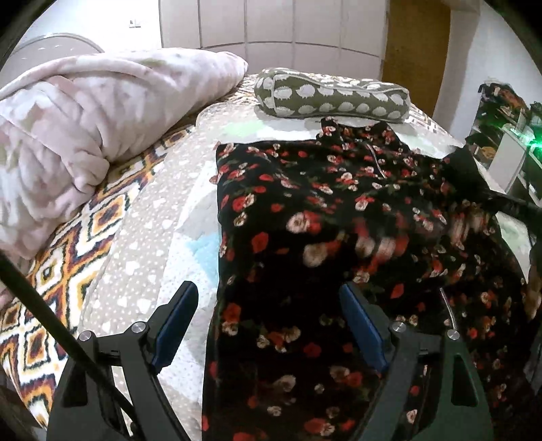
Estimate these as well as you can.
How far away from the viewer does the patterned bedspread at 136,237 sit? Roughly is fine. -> Somewhere near 8in.
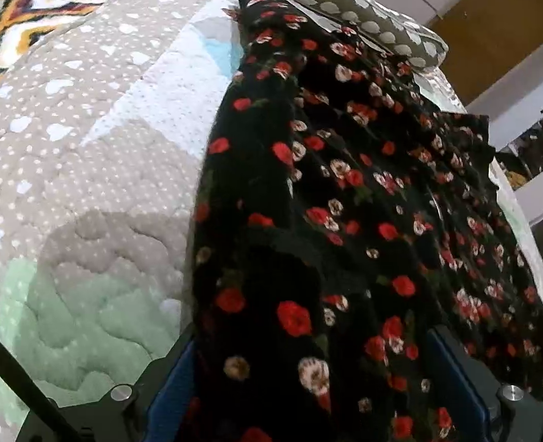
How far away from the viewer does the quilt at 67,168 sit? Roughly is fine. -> Somewhere near 5in.
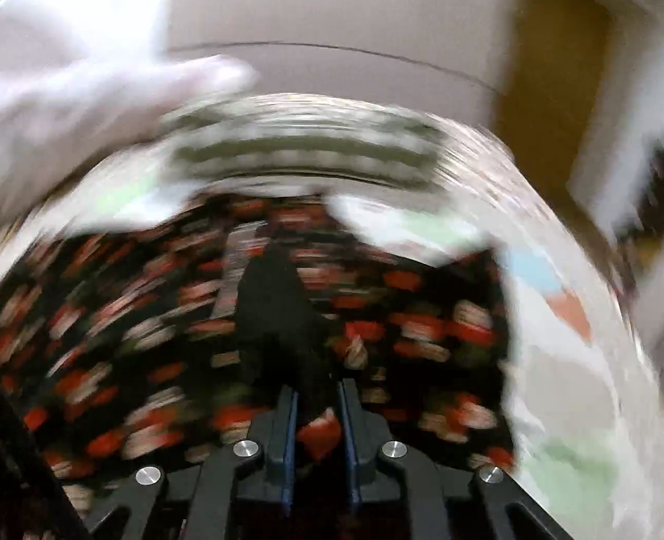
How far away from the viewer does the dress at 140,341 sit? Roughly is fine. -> Somewhere near 7in.
